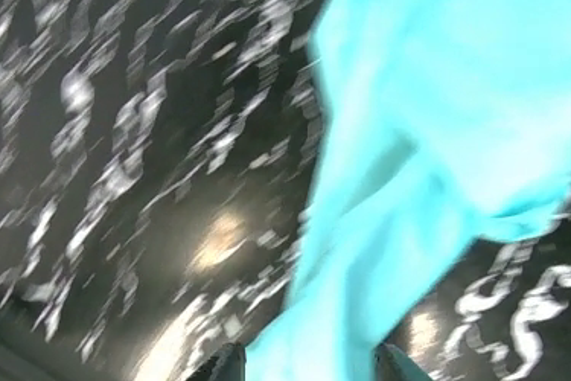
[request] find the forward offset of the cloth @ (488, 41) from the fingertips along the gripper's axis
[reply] Approximately 26.8cm
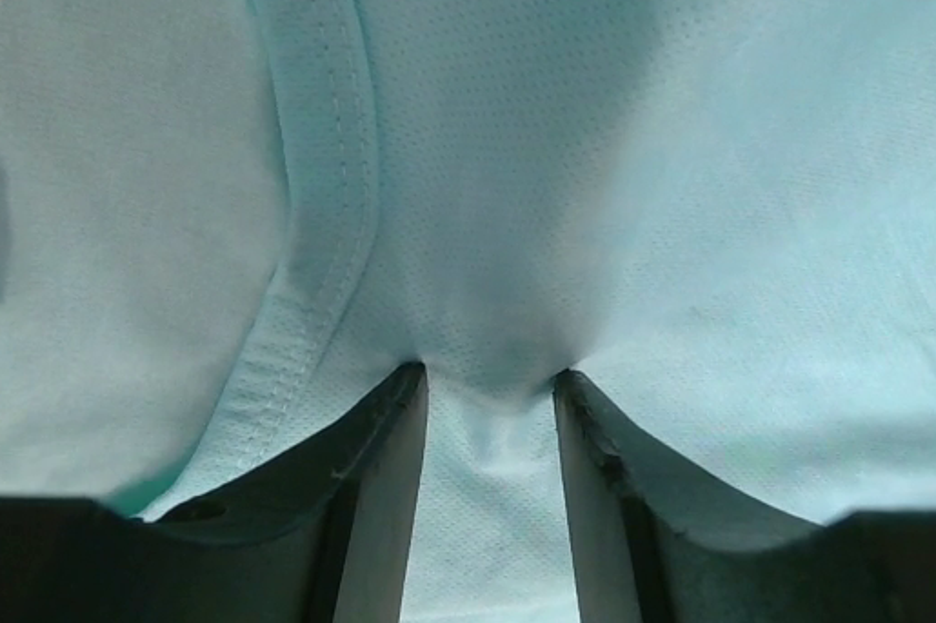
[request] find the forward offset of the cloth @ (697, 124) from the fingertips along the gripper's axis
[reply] Approximately 1.5cm
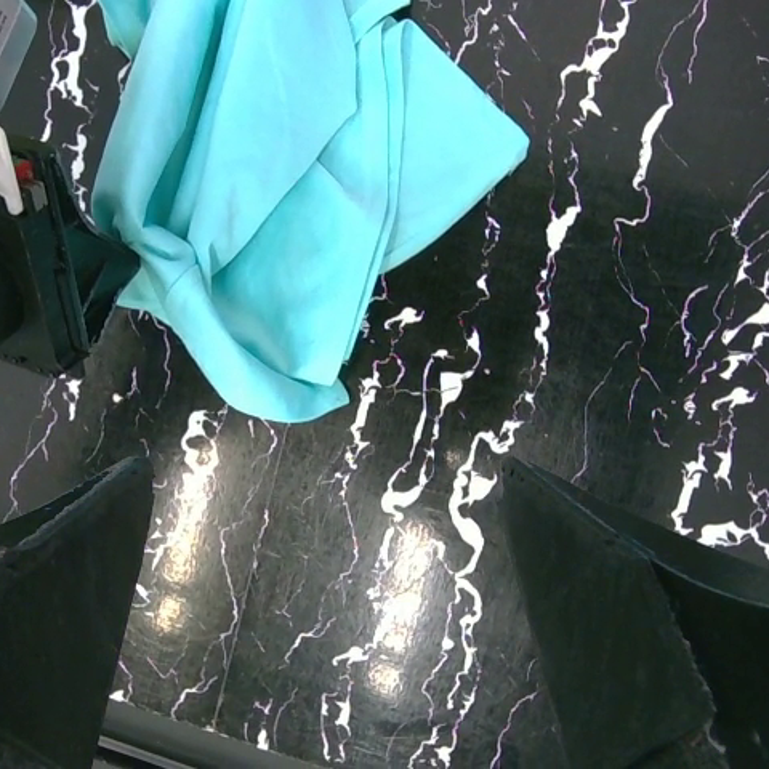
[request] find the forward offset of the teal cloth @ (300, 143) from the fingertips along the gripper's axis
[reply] Approximately 24.7cm
